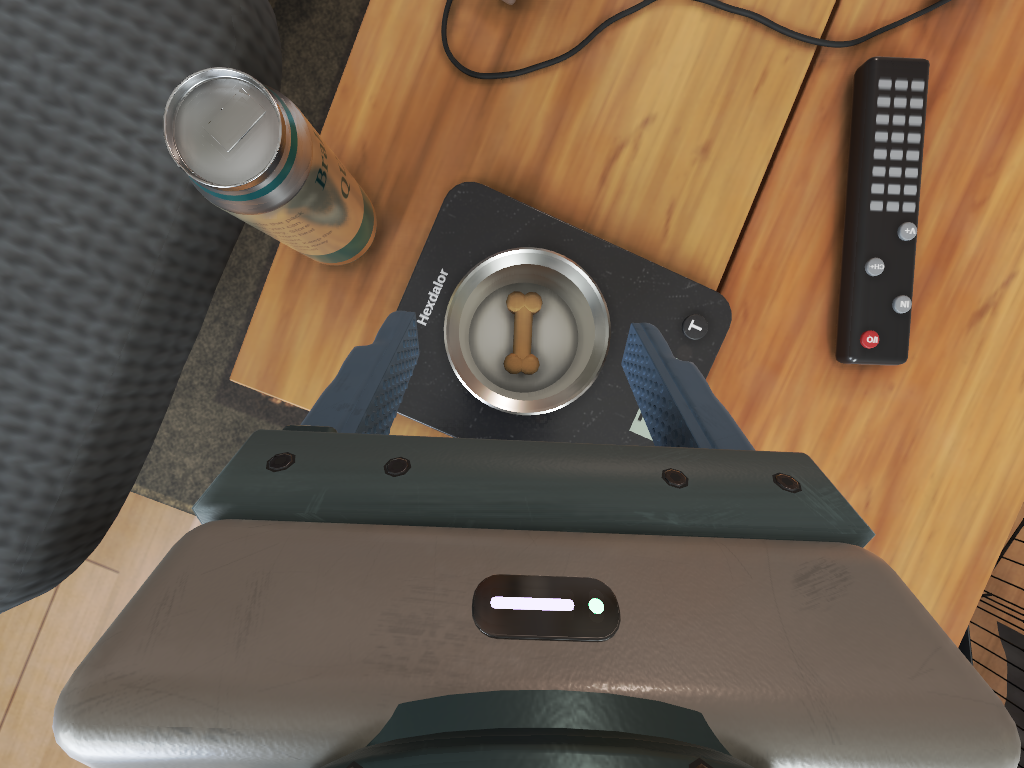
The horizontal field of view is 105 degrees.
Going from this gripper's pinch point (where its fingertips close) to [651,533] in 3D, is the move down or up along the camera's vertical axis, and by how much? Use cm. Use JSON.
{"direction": "down", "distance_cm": 4.3}

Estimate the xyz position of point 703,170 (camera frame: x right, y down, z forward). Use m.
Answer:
(0.141, -0.158, 0.293)

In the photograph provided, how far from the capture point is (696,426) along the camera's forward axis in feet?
0.347

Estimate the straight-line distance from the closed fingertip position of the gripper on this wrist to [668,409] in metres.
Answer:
0.067

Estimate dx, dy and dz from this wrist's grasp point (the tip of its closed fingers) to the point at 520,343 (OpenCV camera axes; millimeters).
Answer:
(1, -7, 92)

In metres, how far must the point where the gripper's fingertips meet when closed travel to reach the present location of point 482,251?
0.135

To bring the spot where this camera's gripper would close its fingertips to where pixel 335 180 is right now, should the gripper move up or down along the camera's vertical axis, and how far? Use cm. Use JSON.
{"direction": "up", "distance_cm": 8.9}

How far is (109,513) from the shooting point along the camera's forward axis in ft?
1.077

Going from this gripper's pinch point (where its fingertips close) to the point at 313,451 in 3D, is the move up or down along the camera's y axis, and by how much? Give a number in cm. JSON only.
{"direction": "down", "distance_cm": 3.1}

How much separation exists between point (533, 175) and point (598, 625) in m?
0.302

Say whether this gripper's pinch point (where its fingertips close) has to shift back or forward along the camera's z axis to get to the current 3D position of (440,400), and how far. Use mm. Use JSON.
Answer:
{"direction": "forward", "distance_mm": 115}

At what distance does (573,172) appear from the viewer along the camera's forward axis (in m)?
0.291

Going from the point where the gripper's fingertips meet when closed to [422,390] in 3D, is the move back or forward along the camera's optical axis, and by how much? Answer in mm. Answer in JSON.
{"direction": "forward", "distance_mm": 115}

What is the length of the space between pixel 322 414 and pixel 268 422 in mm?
751

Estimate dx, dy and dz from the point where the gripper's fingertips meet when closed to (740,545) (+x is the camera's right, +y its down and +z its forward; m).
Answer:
(0.031, 0.044, -0.102)

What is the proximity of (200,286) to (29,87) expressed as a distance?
0.146m

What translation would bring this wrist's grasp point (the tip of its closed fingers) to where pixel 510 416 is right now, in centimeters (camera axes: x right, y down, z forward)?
(-0.5, 4.1, 11.7)

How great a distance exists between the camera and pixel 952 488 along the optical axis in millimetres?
313

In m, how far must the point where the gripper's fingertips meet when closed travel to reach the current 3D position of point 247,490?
0.114

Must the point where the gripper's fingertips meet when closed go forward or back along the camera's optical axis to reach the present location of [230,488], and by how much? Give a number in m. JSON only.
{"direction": "back", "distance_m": 0.097}
